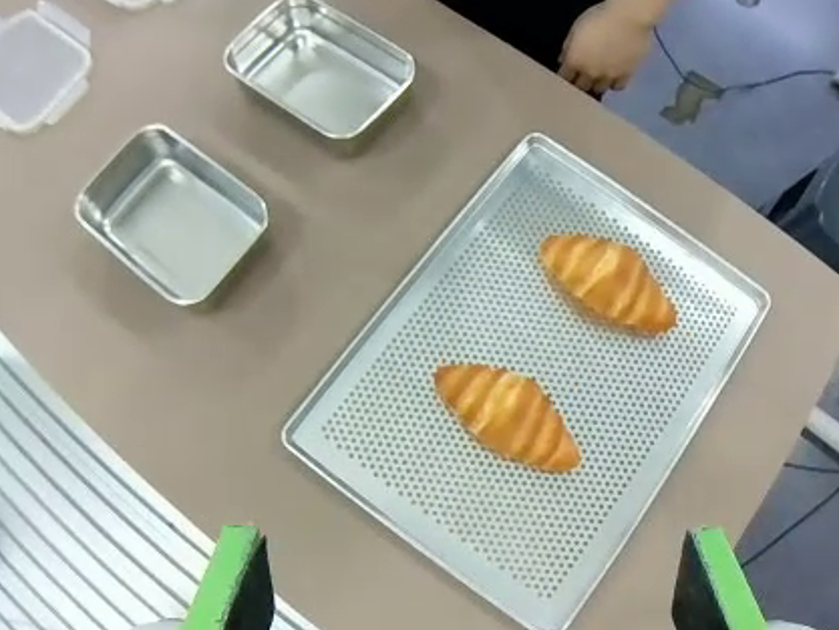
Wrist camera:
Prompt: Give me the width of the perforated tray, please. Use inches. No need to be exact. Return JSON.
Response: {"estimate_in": 12}

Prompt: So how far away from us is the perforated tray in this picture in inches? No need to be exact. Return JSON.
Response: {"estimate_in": 25}

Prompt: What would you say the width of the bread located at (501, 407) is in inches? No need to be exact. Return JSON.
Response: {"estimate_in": 3}

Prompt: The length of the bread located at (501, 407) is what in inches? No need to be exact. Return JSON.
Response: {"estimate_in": 5}

